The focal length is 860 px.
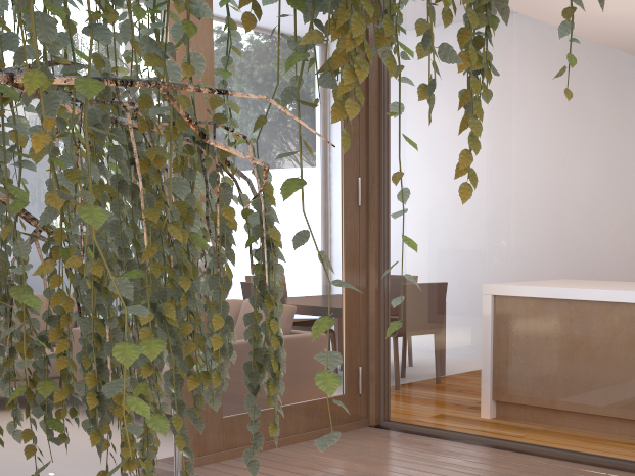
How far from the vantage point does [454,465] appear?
3.83 m

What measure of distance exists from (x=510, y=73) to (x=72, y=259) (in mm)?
3455

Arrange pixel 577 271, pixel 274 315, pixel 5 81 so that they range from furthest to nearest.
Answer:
pixel 577 271, pixel 274 315, pixel 5 81

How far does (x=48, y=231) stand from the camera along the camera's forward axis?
155 cm

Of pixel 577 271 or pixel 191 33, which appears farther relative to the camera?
pixel 577 271

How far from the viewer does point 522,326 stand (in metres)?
4.05

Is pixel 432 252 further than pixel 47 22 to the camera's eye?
Yes

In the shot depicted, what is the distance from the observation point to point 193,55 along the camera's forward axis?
56.2 inches

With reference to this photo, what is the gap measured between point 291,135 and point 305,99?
0.64ft

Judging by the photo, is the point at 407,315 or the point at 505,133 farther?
the point at 407,315

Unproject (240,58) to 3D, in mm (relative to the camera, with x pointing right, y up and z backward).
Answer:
(-329, 788, -4291)

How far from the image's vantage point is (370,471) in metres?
3.82

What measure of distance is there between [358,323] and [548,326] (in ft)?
3.76

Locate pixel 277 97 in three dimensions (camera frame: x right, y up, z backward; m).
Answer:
(-0.18, 0.65, -4.41)

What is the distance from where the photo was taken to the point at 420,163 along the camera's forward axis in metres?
4.56

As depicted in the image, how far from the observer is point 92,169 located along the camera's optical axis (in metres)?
0.74

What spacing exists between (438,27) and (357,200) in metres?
0.96

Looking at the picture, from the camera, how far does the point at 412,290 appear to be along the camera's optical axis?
15.1ft

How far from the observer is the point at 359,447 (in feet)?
14.0

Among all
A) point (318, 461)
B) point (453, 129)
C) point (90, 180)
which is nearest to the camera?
point (90, 180)

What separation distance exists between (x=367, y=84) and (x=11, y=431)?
10.6ft

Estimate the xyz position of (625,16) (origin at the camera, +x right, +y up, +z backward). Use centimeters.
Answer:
(125, 97, -364)

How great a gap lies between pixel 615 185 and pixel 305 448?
194cm
